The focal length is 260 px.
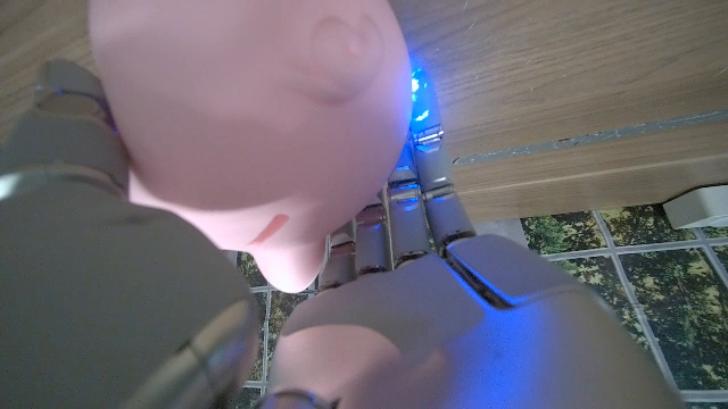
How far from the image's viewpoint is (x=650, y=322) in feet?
1.374

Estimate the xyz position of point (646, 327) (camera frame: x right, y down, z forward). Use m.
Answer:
(0.472, 0.177, 0.417)

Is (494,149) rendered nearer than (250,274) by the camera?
Yes

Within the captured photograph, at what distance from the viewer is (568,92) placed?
21.7 cm

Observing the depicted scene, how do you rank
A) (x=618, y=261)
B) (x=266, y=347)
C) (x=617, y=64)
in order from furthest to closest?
(x=266, y=347) → (x=618, y=261) → (x=617, y=64)

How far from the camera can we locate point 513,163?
12.60 inches

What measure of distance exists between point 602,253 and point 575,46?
454mm

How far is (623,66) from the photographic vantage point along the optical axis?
19.5 cm

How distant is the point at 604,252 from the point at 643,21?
447mm

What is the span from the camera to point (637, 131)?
0.879 feet

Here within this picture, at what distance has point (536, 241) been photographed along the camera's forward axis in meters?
0.507

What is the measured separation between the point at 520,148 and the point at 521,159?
0.088 feet

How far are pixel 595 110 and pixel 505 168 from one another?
0.344ft

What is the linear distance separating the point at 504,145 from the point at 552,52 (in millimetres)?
113

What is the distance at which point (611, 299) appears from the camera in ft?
1.453

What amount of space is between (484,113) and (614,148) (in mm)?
192

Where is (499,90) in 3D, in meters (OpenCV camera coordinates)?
(0.119, -0.092, 0.213)

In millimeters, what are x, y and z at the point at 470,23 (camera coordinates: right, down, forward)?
(72, -111, 163)

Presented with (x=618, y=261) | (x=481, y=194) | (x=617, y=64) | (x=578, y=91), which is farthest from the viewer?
(x=618, y=261)

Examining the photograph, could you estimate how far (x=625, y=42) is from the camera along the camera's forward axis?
0.178 meters

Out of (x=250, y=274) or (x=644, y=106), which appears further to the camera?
(x=250, y=274)

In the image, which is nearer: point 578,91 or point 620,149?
point 578,91

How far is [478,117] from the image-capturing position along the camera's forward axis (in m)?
0.244
